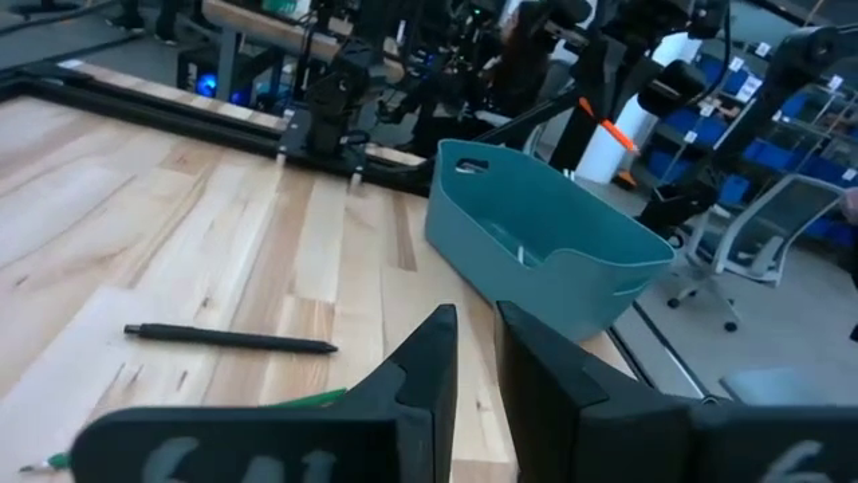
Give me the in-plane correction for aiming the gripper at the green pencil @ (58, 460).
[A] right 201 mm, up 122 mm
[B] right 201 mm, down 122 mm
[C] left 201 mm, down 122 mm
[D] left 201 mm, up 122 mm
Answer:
[C] left 201 mm, down 122 mm
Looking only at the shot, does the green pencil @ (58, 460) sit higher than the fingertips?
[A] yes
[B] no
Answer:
[B] no
